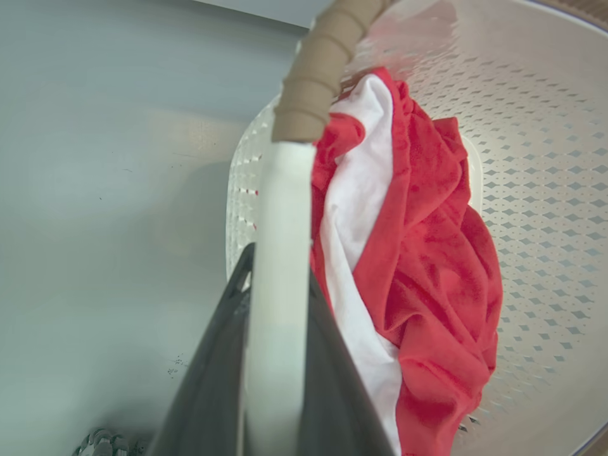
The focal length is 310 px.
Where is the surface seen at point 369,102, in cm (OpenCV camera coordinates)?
(2.9, -5.6, 14.5)

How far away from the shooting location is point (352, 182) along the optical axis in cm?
14.2

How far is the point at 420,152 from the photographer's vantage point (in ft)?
0.562

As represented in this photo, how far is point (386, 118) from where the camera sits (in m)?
0.149

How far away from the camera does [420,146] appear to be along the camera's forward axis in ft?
0.561

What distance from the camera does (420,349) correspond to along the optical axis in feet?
0.498

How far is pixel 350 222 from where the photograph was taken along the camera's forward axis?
140 millimetres

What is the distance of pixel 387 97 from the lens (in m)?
0.148

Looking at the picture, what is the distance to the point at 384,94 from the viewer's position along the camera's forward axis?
148 mm

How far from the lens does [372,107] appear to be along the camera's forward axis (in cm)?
14.5
